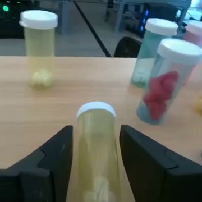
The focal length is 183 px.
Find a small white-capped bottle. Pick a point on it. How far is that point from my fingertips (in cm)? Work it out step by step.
Where the fingertips would meet: at (97, 132), depth: about 10.9 cm
Small white-capped bottle: at (96, 147), depth: about 9.5 cm
Ahead = object depth - fingertip depth = 9.5 - 10.9 = -1.4 cm
Right of the fingertips: about -0.2 cm
Down from the fingertips: about 0.5 cm
Total distance = sqrt(ahead^2 + right^2 + down^2) = sqrt((-1.4)^2 + (-0.2)^2 + 0.5^2) = 1.5 cm
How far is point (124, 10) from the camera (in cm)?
298.1
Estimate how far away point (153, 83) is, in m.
0.13
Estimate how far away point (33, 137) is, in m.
0.13
